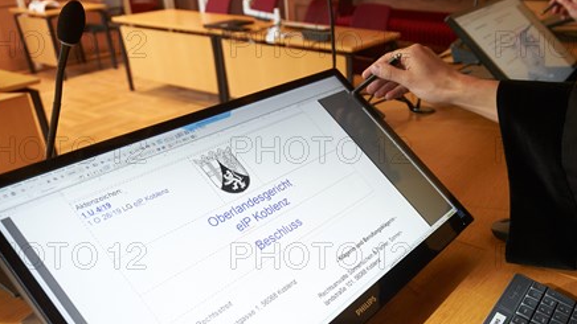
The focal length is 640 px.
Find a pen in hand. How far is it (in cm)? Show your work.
Location: (373, 77)
Edges: (352, 93), (400, 54)
Span in pixels = √((400 − 352)² + (93 − 54)²) = 62 px
True span ≈ 11.3 cm
Distance from the camera = focal length × true span / span in pixels = 640 × 11.3 / 62 = 116.6 cm
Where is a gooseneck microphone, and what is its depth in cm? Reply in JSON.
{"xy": [66, 41], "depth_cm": 92.9}
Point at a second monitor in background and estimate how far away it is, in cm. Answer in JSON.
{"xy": [515, 42], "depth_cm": 174.1}
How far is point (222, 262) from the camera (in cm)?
85.6
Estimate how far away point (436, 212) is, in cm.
109.1
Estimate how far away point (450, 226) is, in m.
1.10
